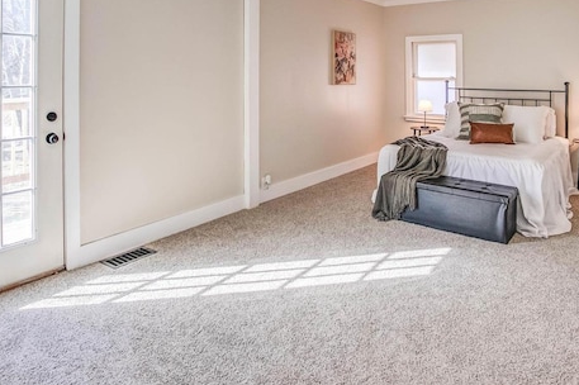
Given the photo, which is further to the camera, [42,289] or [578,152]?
[578,152]

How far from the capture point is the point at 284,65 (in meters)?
5.39

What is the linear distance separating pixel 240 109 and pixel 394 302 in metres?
2.65

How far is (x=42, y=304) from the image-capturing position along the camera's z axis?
3.03 meters

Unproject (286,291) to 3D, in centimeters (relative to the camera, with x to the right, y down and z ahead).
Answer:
(-1, 62, 316)

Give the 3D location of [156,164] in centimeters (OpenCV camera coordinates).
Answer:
(-109, -24, 409)

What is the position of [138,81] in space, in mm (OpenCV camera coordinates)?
(-1175, -868, 3836)

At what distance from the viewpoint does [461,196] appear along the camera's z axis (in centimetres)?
413

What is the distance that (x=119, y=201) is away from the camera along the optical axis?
152 inches

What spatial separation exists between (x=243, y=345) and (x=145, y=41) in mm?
2503

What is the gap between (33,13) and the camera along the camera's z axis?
3.13 meters

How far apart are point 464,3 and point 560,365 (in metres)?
5.38

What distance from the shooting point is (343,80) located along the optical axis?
6367 mm

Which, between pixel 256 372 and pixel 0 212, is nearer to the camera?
pixel 256 372

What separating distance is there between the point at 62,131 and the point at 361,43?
14.9ft

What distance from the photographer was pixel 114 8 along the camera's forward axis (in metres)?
3.59

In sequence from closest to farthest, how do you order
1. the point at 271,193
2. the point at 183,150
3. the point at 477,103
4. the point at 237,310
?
the point at 237,310 → the point at 183,150 → the point at 271,193 → the point at 477,103

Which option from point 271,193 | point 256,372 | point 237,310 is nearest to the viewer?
point 256,372

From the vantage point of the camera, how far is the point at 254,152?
5.02 metres

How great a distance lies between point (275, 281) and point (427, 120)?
15.1ft

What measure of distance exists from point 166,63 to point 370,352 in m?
2.81

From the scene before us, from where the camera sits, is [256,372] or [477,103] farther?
[477,103]

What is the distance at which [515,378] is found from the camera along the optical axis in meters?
2.22
